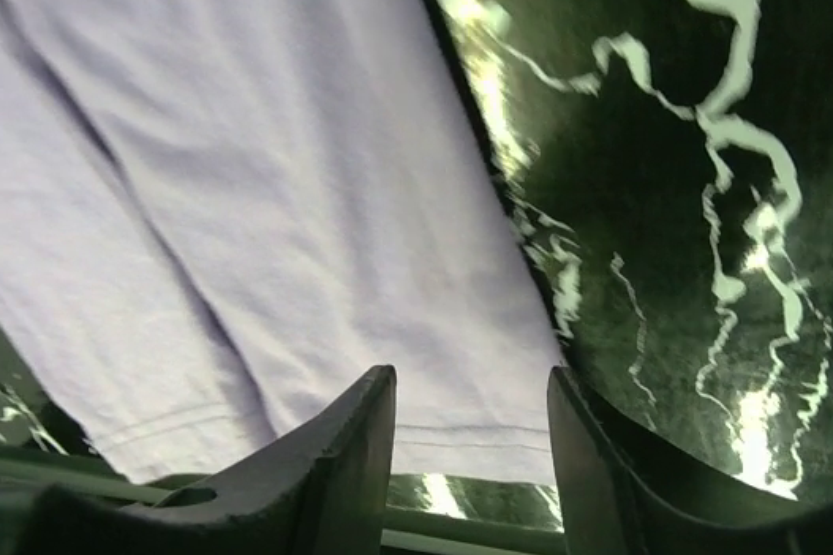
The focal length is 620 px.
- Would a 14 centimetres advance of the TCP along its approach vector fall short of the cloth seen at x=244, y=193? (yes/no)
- no
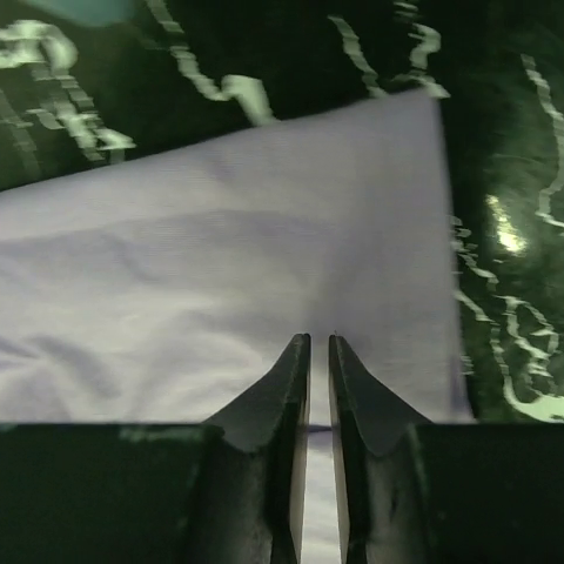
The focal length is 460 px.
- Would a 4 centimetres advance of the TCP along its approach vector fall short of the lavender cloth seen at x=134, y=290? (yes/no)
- no
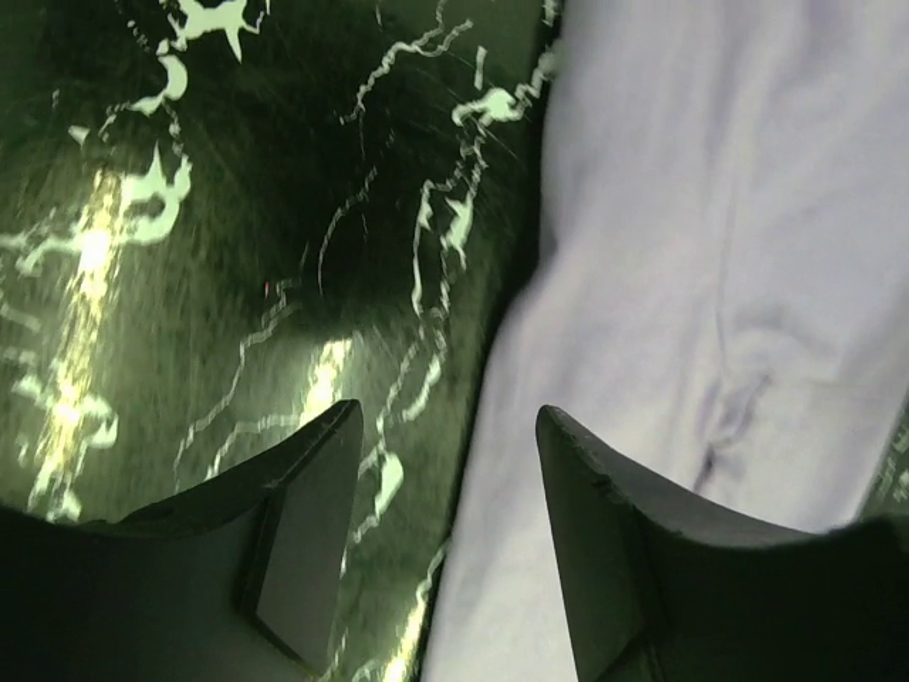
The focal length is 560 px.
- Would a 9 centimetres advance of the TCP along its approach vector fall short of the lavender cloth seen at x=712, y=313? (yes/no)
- no
